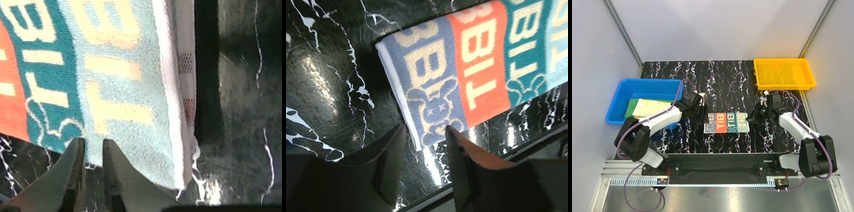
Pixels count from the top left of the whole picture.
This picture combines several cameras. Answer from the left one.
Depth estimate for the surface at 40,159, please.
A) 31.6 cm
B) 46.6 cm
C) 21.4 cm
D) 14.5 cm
A) 31.6 cm
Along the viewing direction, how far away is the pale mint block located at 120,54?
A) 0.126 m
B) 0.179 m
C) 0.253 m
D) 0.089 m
B) 0.179 m
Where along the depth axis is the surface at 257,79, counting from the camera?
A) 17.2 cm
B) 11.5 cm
A) 17.2 cm
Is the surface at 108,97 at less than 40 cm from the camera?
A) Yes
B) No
A) Yes
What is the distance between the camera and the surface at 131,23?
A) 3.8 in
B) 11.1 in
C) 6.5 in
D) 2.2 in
C) 6.5 in
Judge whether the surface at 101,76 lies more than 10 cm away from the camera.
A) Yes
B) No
A) Yes
